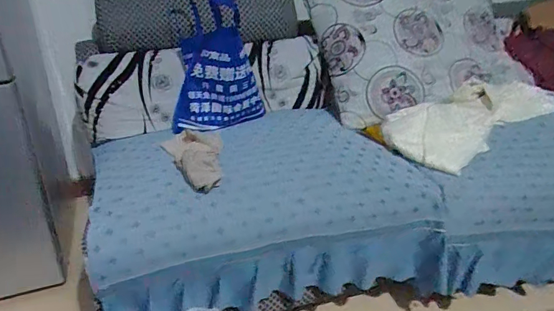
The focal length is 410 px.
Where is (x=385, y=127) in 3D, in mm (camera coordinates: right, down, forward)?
(335, -90, 1330)

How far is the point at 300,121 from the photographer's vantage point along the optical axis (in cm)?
134.8

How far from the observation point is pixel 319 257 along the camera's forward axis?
3.596 ft

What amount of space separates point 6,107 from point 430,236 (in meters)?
1.408

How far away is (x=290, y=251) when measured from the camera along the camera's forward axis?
1.048m

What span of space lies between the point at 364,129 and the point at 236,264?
0.693m

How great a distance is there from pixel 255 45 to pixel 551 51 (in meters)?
1.183

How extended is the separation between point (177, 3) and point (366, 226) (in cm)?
93.7

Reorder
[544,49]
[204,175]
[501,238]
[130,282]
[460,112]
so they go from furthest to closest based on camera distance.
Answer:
[544,49] → [460,112] → [501,238] → [204,175] → [130,282]

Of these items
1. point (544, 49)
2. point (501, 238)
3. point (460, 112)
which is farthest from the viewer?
point (544, 49)

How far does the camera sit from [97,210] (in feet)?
3.242

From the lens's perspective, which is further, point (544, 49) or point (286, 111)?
point (544, 49)

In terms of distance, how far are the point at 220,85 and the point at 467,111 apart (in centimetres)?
77.1

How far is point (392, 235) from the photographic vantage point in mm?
1113

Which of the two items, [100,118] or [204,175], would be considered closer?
[204,175]

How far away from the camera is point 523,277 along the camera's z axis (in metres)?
1.324

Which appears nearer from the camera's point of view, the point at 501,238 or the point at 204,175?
the point at 204,175

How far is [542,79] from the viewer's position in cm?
157.4

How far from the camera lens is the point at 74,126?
67.95 inches

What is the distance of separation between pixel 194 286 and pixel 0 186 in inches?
36.64

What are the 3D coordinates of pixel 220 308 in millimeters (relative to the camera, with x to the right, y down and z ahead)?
(-149, 394, 1055)

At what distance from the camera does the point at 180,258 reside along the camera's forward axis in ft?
3.106

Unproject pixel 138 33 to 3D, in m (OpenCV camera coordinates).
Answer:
(-0.490, -0.431, 1.386)
